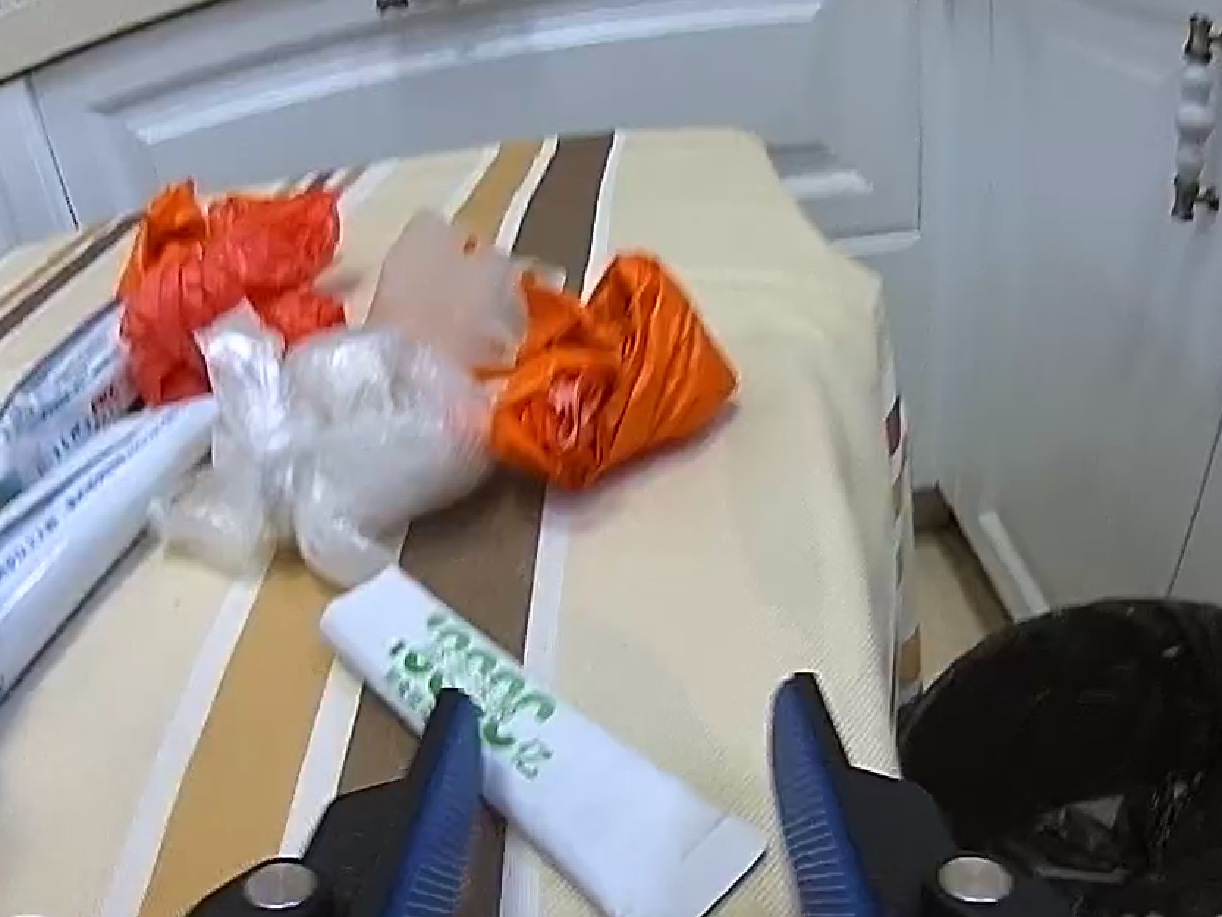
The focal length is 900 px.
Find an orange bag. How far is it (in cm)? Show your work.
Position in the image: (622, 373)
Endpoints: (493, 413), (697, 314)
Size in the image = √((697 - 493)² + (413 - 314)²) = 227 px
True size ≈ 4.9 cm
Depth = focal length × true size / size in the image = 900 × 4.9 / 227 = 19.4 cm
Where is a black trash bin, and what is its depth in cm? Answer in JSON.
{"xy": [1184, 757], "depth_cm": 37.8}
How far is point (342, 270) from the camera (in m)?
0.33
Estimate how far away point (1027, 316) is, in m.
0.68
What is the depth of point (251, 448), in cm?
17.5
